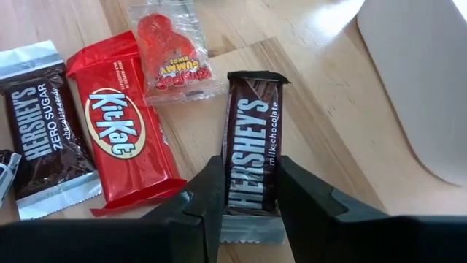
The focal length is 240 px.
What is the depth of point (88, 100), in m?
0.109
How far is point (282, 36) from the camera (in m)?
0.141
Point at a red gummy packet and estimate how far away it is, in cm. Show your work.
Pixel: (169, 52)
Edge pixels: (140, 55), (204, 42)
Apparent span = √((204 - 140)² + (55 - 42)²) = 65 px
Real span ≈ 3.3 cm
Distance from the camera = focal length × real span / apparent span = 240 × 3.3 / 65 = 12.2 cm
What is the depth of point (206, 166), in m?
0.096
